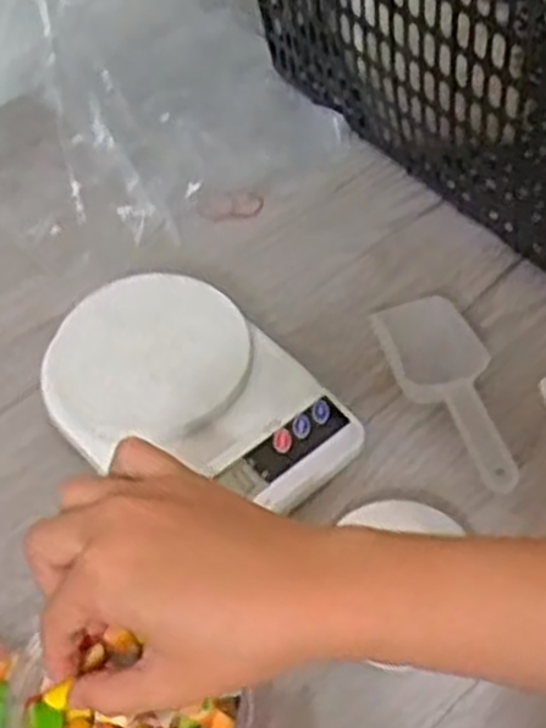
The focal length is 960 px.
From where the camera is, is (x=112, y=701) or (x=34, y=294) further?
(x=34, y=294)

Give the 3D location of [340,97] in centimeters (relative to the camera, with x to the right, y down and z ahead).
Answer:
(4.8, -19.1, 69.3)

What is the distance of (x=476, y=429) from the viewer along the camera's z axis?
0.534 m

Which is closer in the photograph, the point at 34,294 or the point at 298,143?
the point at 34,294

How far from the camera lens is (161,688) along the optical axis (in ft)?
1.052

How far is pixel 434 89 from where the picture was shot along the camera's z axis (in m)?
0.580

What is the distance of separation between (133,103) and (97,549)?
451 mm

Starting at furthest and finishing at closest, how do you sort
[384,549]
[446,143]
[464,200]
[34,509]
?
1. [464,200]
2. [446,143]
3. [34,509]
4. [384,549]

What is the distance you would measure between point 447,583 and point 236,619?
0.229 feet

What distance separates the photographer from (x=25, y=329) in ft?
2.030

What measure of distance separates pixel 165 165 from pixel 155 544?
1.322ft

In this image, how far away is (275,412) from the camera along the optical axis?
553mm

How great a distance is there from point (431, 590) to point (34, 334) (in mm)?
375

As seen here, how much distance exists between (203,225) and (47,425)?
0.179 m

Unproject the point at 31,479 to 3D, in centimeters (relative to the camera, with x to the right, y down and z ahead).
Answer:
(-13.6, 6.5, 55.1)

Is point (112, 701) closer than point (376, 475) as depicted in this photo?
Yes

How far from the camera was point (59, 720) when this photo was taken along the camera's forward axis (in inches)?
14.22

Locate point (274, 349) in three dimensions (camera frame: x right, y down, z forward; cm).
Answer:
(0.1, -0.8, 58.1)

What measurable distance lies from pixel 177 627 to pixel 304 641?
0.041 meters

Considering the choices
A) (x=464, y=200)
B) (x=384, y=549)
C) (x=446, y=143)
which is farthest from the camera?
(x=464, y=200)

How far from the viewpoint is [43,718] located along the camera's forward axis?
0.360 metres

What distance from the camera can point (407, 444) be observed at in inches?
21.63

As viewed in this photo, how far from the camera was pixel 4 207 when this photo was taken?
26.15 inches
